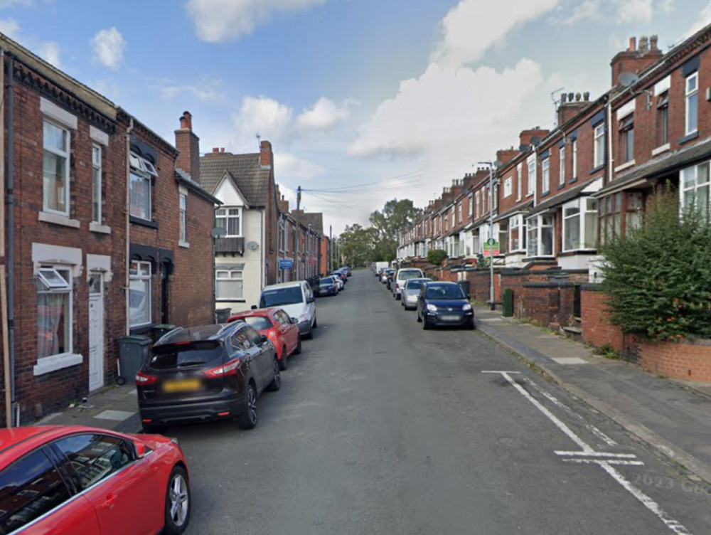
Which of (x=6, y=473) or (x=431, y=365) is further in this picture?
(x=431, y=365)

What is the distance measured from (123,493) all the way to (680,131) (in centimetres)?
1703

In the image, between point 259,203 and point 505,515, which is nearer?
point 505,515

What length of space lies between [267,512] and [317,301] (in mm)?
31166

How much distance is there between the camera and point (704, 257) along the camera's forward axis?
8.94 metres

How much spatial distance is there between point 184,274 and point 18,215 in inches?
301

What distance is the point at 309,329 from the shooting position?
52.9 feet

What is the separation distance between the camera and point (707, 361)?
8.88m

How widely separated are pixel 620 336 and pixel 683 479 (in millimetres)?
6623

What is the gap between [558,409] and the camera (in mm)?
7836

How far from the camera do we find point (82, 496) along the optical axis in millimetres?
3188

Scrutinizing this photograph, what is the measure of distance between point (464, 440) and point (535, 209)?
817 inches

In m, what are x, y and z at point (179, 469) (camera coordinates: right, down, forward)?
(-1.60, 1.83, 4.50)

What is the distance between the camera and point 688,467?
5.43 metres

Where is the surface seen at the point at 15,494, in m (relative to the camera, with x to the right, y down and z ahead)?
(-1.95, 1.30, 2.85)

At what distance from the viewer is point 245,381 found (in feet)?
23.4

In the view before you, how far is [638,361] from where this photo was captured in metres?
10.4

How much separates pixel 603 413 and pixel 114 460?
22.2ft

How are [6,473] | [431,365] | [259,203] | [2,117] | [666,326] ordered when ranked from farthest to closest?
1. [259,203]
2. [431,365]
3. [666,326]
4. [2,117]
5. [6,473]

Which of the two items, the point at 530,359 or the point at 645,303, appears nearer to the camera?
the point at 645,303

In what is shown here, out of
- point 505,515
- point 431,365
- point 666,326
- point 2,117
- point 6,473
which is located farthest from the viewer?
point 431,365

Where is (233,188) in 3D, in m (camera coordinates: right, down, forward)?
(-7.00, -4.51, 28.48)

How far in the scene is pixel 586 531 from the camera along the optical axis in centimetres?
409
